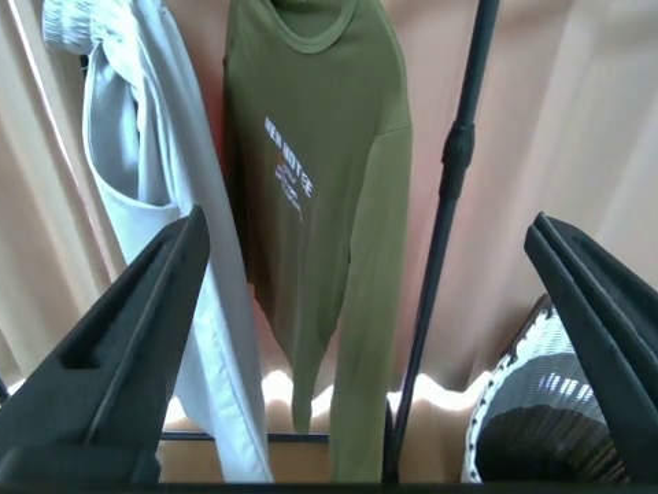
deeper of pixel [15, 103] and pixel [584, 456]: pixel [584, 456]
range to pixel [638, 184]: 77.2 cm
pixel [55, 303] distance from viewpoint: 88.0 cm
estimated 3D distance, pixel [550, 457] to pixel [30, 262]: 110.1 cm
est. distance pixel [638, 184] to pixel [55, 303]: 110.5 cm
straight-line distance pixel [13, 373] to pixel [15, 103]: 70.5 cm
